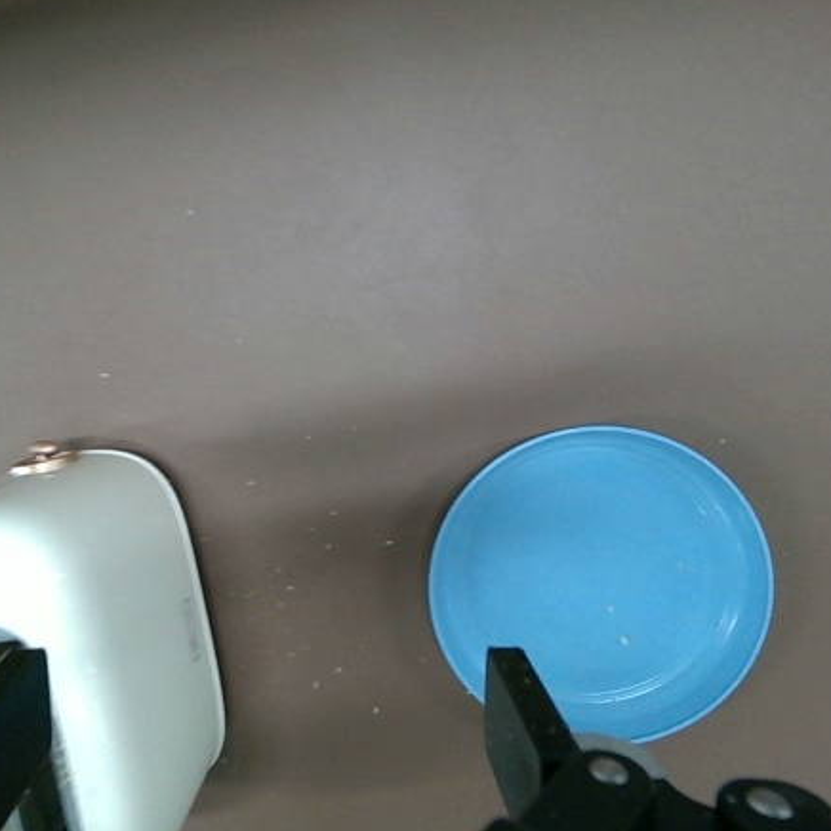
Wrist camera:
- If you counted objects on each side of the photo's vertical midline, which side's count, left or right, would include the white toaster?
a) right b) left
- b
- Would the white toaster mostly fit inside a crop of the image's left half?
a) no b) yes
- b
